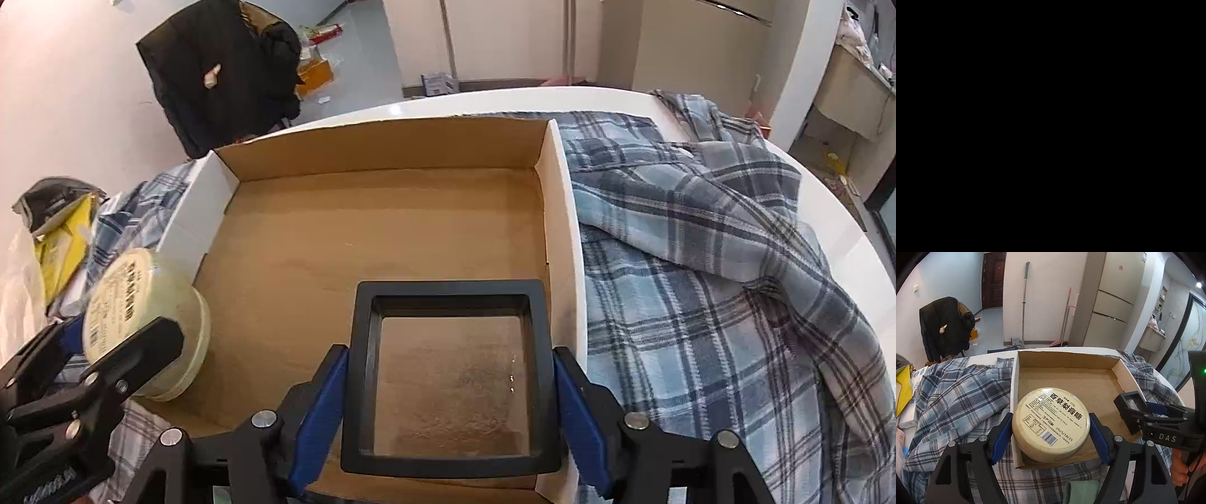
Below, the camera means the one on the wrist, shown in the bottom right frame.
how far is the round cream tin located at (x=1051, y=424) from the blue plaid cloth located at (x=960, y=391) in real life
Around 170 mm.

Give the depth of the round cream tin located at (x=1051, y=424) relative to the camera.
Around 91 mm.

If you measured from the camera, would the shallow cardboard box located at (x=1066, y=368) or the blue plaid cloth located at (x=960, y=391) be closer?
The blue plaid cloth.

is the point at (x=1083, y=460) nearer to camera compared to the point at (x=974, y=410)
Yes.

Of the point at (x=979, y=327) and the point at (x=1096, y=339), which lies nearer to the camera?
The point at (x=1096, y=339).

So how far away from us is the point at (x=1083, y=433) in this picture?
Around 88 mm.

